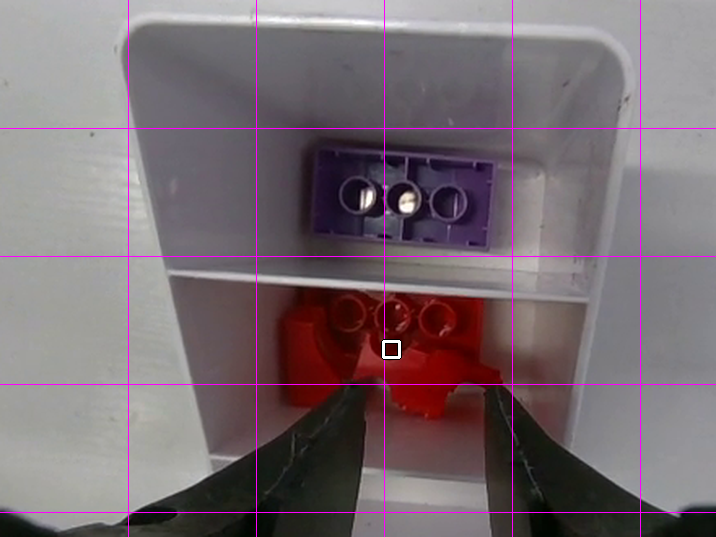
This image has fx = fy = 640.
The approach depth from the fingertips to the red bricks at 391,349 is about 5.1 cm.
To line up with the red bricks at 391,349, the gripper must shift left.
